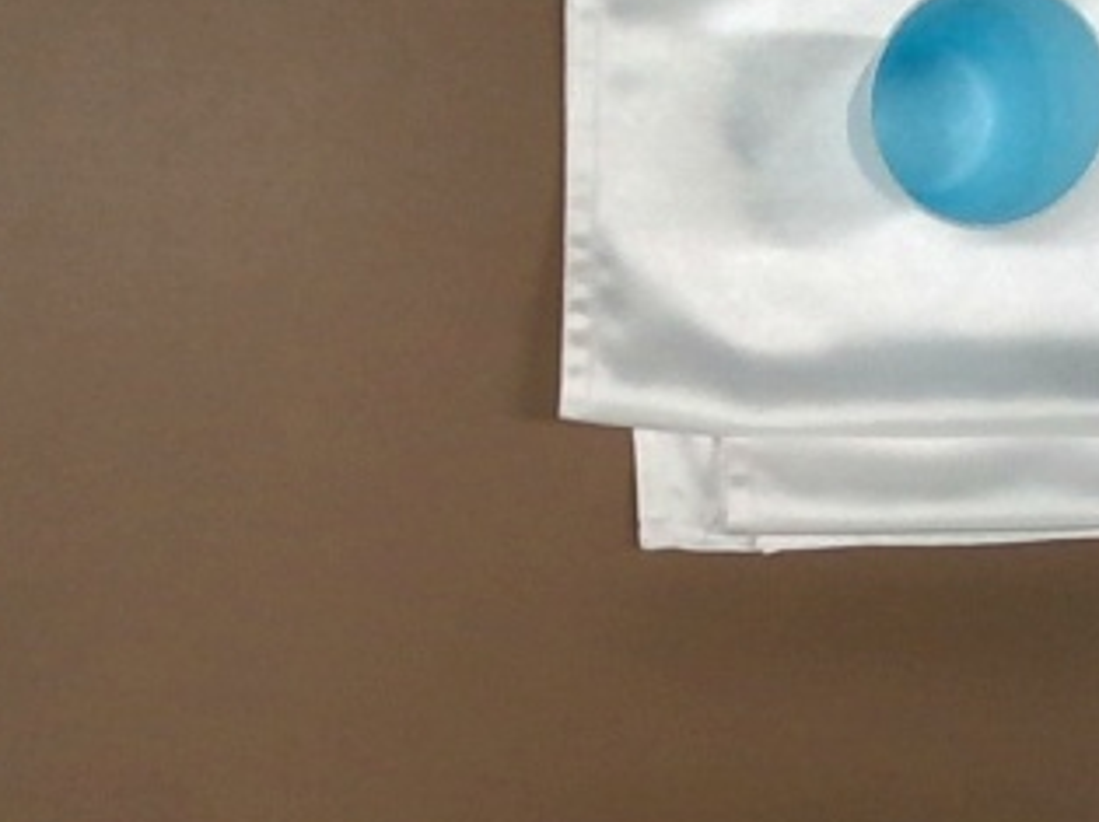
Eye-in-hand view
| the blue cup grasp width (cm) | 7.5 |
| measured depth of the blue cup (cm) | 43.7 |
